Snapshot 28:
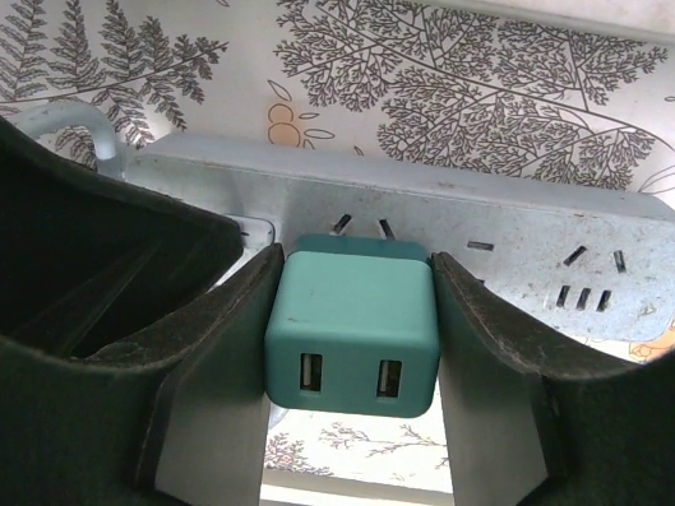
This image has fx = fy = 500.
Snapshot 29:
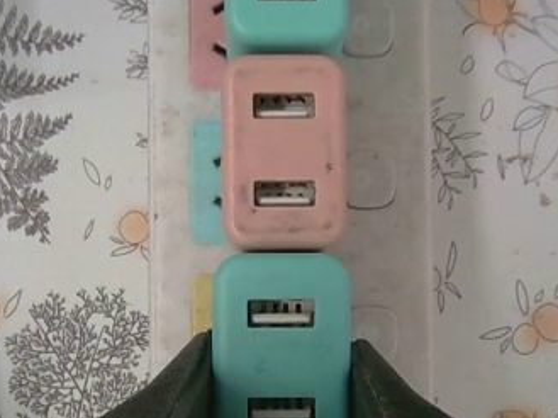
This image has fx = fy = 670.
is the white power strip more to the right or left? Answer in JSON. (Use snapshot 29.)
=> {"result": "right"}
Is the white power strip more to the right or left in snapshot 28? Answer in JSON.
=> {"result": "right"}
